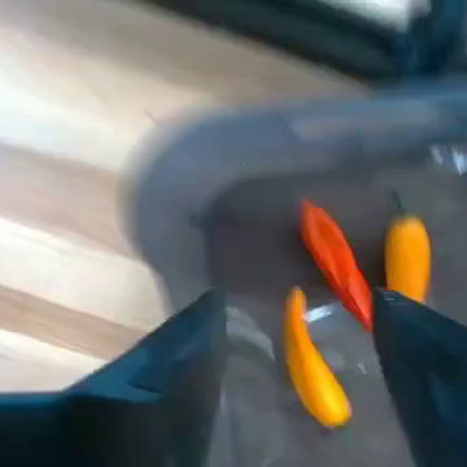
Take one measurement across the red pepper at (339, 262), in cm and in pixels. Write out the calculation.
Physical size ≈ 1.5 cm
Endpoints: (322, 273), (354, 254)
Size in the image = √((354 - 322)² + (273 - 254)²) = 37 px
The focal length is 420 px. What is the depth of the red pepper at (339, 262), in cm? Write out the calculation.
Distance = focal length · physical size / size in the image = 420 · 1.5 / 37 = 17.0 cm
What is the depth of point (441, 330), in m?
0.080
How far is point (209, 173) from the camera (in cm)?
16.8
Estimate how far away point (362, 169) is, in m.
0.172
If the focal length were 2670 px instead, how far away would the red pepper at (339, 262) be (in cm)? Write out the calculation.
Distance = focal length · physical size / size in the image = 2670 · 1.5 / 37 = 108.2 cm
